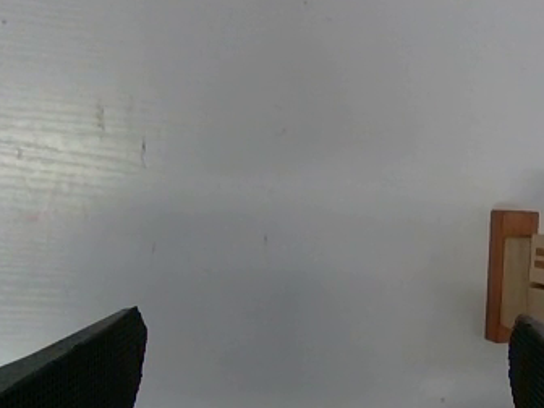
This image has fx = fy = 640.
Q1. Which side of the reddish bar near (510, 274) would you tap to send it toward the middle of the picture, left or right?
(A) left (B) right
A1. (B)

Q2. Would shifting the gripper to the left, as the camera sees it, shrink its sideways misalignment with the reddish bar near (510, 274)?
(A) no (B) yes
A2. (A)

